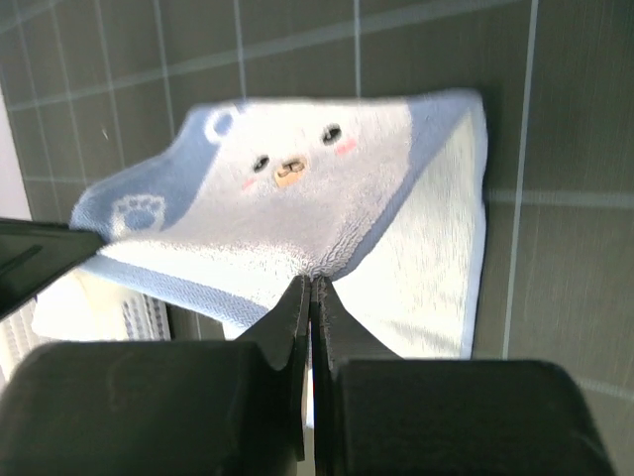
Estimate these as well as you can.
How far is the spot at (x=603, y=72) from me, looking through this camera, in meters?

Its depth is about 0.189 m.

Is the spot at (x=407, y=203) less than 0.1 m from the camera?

No

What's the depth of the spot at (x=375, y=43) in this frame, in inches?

About 9.8 in from the camera.

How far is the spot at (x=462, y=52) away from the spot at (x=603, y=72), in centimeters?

About 7.1 cm.

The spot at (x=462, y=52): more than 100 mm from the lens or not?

Yes

